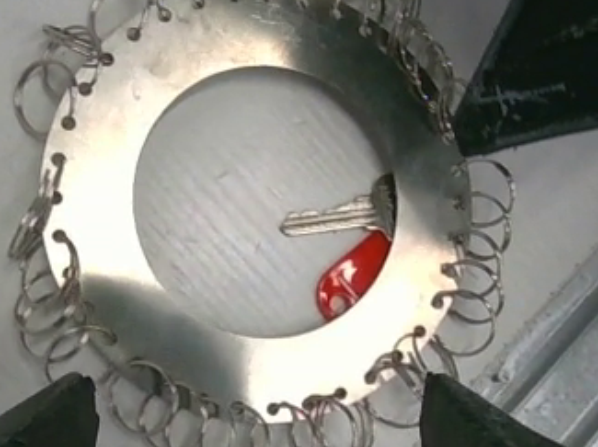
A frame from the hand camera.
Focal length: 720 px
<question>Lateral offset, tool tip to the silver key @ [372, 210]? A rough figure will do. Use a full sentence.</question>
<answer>Centering the tool tip on the silver key @ [372, 210] calls for a sideways translation of 37 millimetres right.</answer>
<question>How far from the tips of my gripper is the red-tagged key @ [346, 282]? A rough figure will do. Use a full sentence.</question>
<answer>The separation between the fingertips and the red-tagged key @ [346, 282] measures 99 millimetres.</answer>
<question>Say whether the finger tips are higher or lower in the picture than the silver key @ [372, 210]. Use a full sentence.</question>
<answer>In the picture, the finger tips appear lower than the silver key @ [372, 210].</answer>
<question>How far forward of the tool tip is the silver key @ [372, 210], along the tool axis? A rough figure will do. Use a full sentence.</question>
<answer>Depth-wise, along the approach, the silver key @ [372, 210] lies in front of the fingers by 98 millimetres.</answer>
